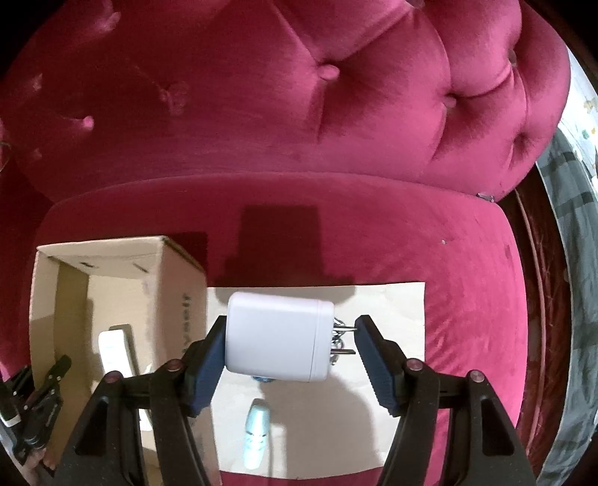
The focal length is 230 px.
[request] what is distance of the point at x=118, y=219 to the camera
(A) 44 mm
(B) 82 mm
(C) 152 mm
(D) 285 mm
[reply] D
[request] what depth is the point at x=428, y=145 at
(A) 265 mm
(B) 183 mm
(C) 558 mm
(D) 384 mm
[reply] A
[request] How much distance separates the camera from the point at x=310, y=311?
(A) 103 mm
(B) 65 mm
[reply] A
[request] Need the closer of the point at x=243, y=181 and the point at x=361, y=304 to the camera.
(A) the point at x=361, y=304
(B) the point at x=243, y=181
[reply] A
[request] Say the depth of the point at x=205, y=137.
(A) 25 mm
(B) 256 mm
(C) 55 mm
(D) 119 mm
[reply] B
